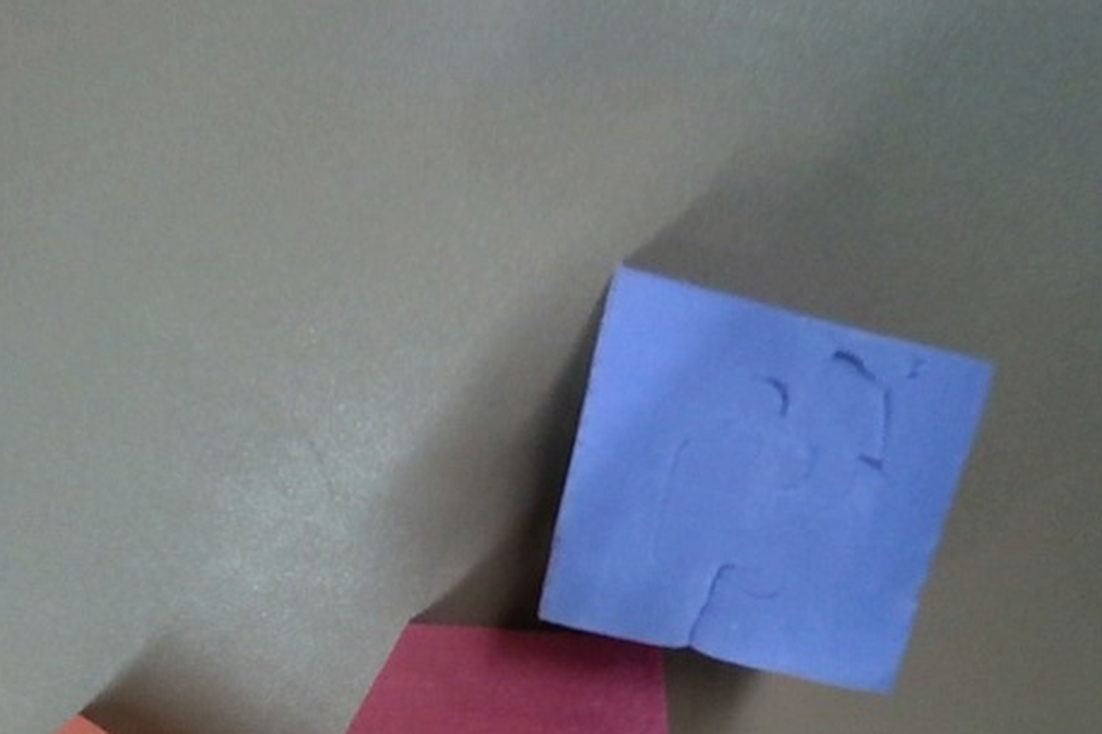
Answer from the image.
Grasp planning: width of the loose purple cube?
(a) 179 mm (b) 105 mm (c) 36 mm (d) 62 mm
(d)
